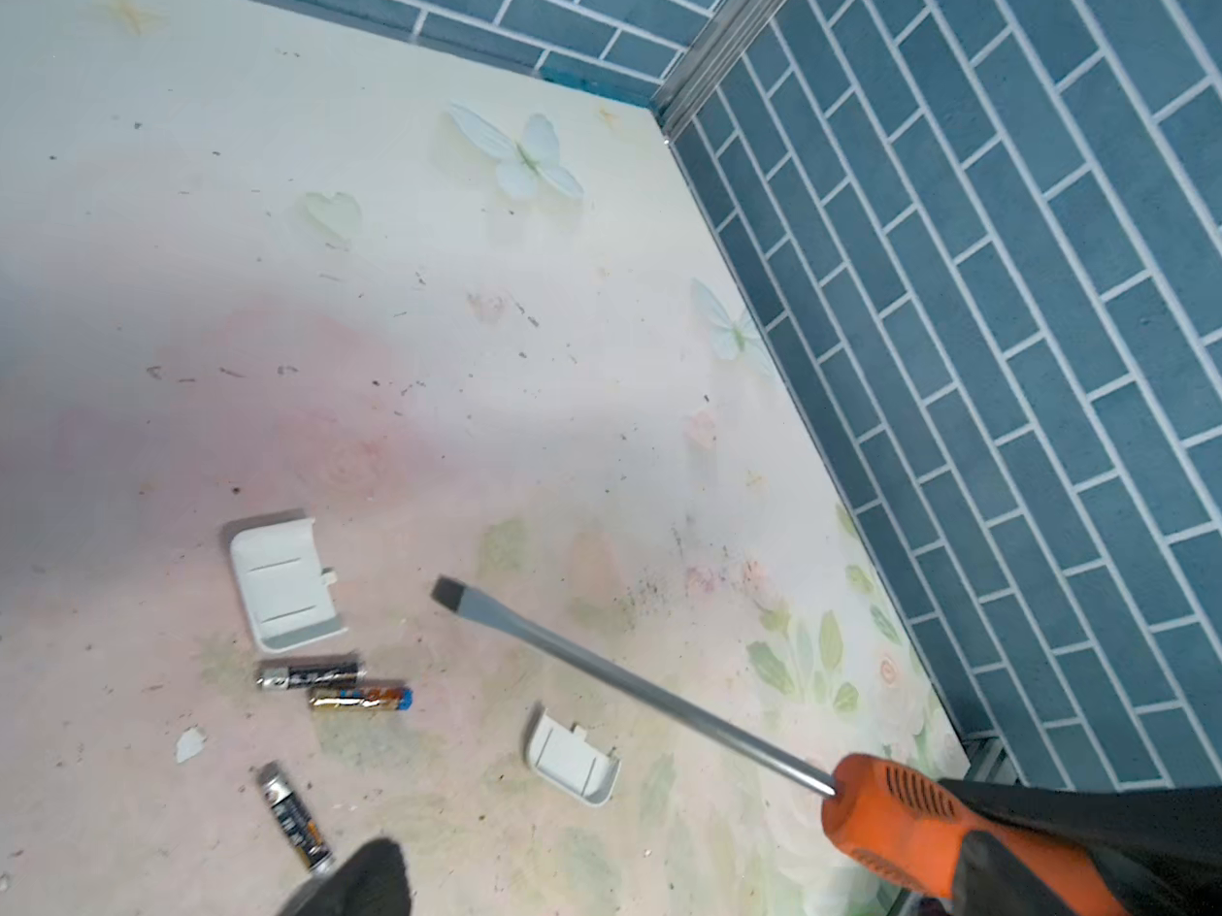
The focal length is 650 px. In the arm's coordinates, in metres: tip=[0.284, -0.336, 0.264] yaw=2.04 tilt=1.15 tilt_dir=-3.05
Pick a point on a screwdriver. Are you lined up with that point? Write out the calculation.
Screwdriver: at (895, 817)
Spot straight below the gripper: (256, 902)
Offset right in the image: about 0.064 m
Offset up in the image: about 0.010 m
Image right, in the arm's axes = (cos(yaw), sin(yaw)) = (cos(2.04), sin(2.04)) = (-0.452, 0.892)
Image up, in the arm's axes = (-sin(yaw), cos(yaw)) = (-0.892, -0.452)
Move = offset right * image right + offset up * image up = 0.064 * (-0.452, 0.892) + 0.010 * (-0.892, -0.452) = (-0.038, 0.053) m
New position = tip + move = (0.284, -0.336) + (-0.038, 0.053) = (0.246, -0.283) m
Distance to move = sqrt((-0.038)^2 + 0.053^2) = 0.065 m
Lined up (within 0.02 m)? 0.065 >= 0.02, so no
